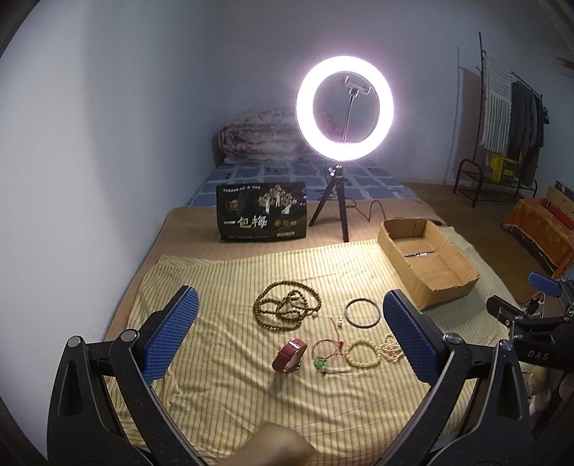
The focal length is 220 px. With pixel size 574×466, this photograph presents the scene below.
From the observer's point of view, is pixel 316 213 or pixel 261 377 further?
pixel 316 213

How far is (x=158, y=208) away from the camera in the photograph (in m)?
0.63

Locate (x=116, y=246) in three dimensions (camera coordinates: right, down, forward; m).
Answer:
(-0.397, 0.036, 0.411)

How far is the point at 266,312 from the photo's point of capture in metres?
0.39

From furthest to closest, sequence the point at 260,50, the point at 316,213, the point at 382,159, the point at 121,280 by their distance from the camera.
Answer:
the point at 382,159 → the point at 260,50 → the point at 316,213 → the point at 121,280

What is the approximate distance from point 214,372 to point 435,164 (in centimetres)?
242.2

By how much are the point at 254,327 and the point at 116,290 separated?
335 mm

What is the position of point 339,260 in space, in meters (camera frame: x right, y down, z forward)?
(0.126, 0.067, 0.523)

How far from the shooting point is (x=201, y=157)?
1.03 metres

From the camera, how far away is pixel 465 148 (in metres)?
1.70

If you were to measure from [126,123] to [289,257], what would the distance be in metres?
0.55

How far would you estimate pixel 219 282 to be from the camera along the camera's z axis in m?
0.47

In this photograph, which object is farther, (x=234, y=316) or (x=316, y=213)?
(x=316, y=213)

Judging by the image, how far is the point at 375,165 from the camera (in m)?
1.29

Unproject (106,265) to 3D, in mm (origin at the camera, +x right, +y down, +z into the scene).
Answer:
(-393, 75, 364)

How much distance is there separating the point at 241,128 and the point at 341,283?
41.65 inches

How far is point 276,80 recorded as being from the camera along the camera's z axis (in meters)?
1.41

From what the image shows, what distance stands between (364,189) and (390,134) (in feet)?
3.82

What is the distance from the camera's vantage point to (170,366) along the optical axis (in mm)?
288

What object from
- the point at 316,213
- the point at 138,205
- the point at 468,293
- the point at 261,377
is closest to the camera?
the point at 261,377

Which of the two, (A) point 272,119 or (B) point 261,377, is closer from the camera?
(B) point 261,377

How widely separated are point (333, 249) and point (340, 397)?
366mm

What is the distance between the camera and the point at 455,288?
34.3 centimetres
